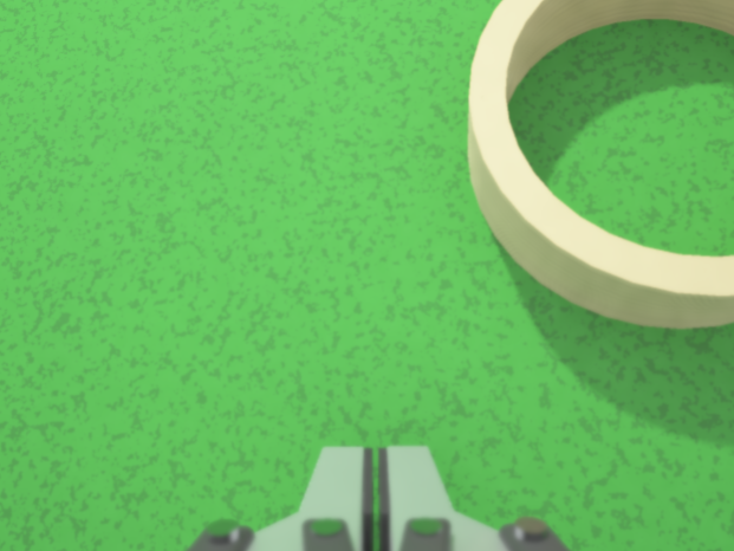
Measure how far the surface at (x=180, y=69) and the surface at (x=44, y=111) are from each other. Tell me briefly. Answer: Around 0.041 meters, point to point.
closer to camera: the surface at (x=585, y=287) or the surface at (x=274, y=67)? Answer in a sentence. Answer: The surface at (x=585, y=287) is nearer the lens.
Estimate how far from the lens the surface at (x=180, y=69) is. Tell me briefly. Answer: Estimated at 0.183 meters.
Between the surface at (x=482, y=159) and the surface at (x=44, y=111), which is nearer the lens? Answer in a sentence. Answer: The surface at (x=482, y=159) sits closer.
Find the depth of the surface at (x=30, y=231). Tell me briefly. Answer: About 0.172 meters.
